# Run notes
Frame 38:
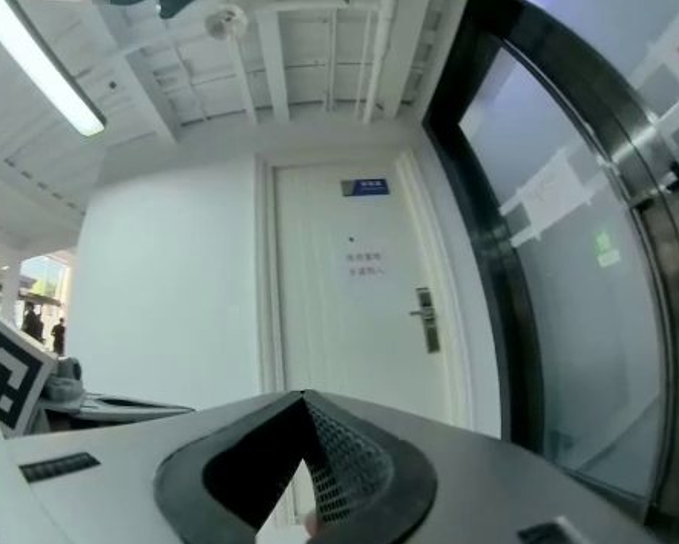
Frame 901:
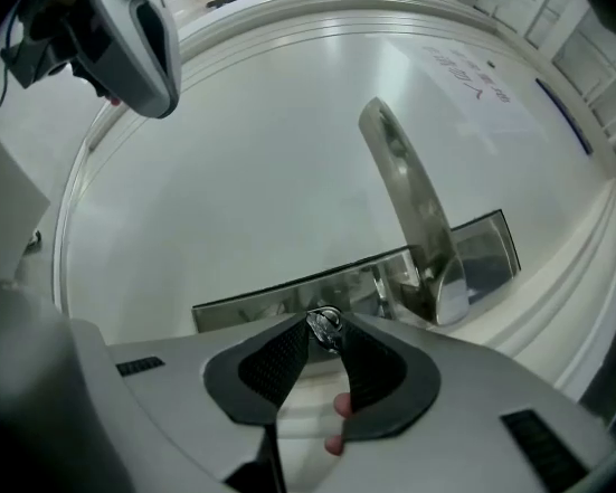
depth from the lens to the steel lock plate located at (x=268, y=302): 137 mm
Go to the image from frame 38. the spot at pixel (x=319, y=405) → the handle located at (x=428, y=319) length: 1179 mm
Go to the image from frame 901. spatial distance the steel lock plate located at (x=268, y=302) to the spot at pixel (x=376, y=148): 135 mm
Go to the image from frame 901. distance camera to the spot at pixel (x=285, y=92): 174 mm
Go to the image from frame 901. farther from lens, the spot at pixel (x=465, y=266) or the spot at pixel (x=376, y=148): the spot at pixel (x=465, y=266)
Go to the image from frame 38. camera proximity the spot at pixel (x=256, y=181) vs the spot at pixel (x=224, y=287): the spot at pixel (x=224, y=287)
